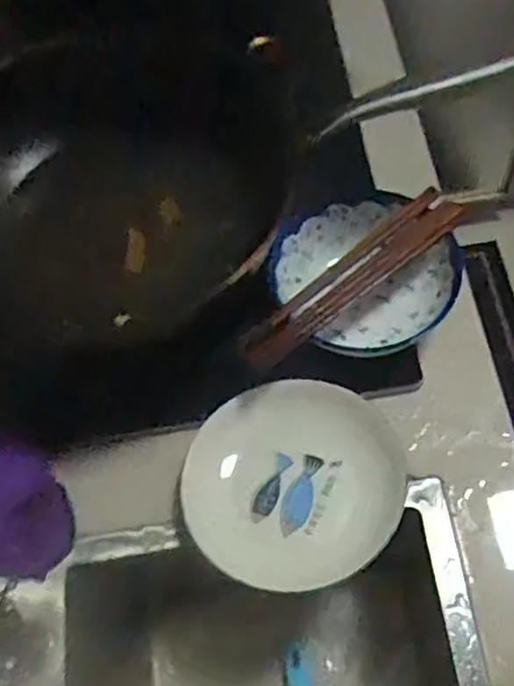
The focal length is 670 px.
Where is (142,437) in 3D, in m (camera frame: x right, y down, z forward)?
(-0.104, 0.092, 0.627)

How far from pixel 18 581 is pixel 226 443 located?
8.55 inches

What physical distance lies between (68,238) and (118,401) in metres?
0.147

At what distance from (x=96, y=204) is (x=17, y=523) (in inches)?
11.20

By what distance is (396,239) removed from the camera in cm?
60.5

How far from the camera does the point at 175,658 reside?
69.8 centimetres

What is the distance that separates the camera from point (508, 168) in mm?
1440

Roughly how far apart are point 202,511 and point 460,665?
0.801ft

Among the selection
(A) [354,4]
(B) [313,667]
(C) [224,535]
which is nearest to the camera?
(C) [224,535]

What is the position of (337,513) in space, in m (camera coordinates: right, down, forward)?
(0.069, 0.147, 0.550)

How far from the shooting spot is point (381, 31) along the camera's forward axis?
858mm

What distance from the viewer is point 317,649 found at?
2.234 feet

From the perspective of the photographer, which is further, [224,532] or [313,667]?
[313,667]

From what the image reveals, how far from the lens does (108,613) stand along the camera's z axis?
70.5cm

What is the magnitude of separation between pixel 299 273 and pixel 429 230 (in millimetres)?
128

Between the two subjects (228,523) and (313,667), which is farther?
(313,667)

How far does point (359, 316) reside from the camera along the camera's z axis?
24.88 inches

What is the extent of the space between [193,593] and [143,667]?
0.298ft

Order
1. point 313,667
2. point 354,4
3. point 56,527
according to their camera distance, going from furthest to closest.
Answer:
point 354,4, point 313,667, point 56,527

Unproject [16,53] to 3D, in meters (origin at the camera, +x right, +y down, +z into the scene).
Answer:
(-0.268, -0.321, 0.846)

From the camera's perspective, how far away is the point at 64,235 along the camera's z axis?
0.610 metres

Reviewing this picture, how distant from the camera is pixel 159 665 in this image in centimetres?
69.4

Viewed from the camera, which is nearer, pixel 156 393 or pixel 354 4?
pixel 156 393
